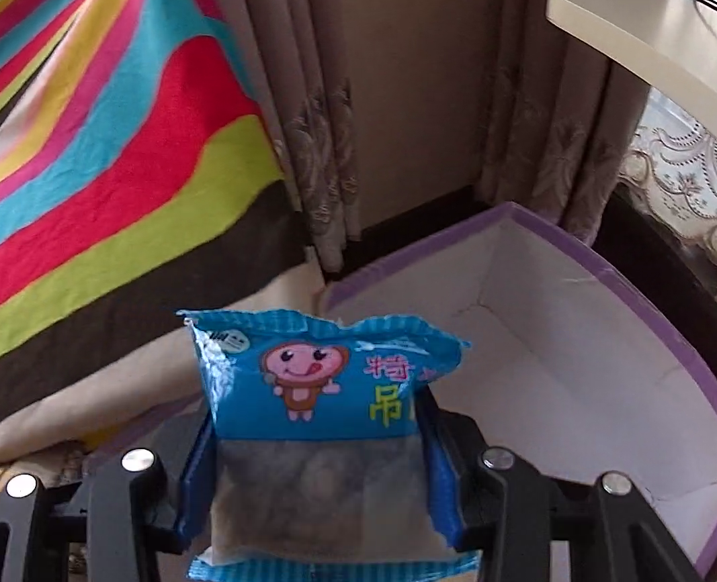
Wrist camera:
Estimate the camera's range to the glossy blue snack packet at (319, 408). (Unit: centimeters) about 9 centimeters
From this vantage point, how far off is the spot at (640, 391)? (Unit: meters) about 0.23 meters
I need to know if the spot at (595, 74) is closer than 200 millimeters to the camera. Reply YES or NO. NO
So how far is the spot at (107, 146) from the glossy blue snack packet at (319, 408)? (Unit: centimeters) about 27 centimeters
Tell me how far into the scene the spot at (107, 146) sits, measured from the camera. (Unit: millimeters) about 250 millimeters
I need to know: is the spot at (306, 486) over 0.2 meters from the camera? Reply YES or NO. NO
